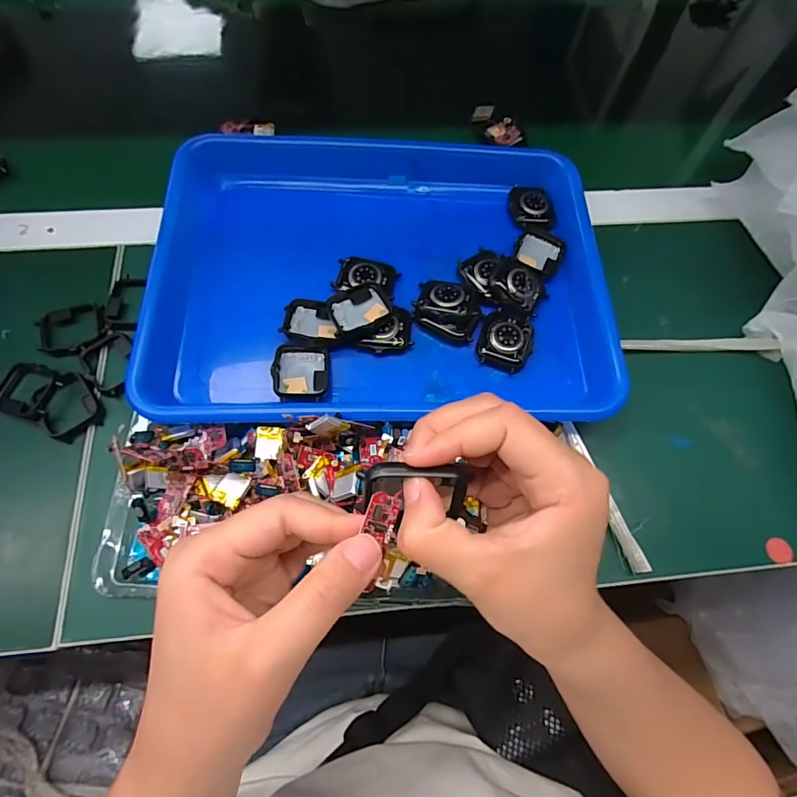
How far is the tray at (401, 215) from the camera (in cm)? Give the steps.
Edges: (125, 372), (629, 376)
Actual size ≈ 38.0 cm
Size in the image = √((629 - 125)² + (376 - 372)²) = 504 px
Focal length ≈ 460 px
Distance from the camera = focal length × actual size / size in the image = 460 × 38.0 / 504 = 34.7 cm
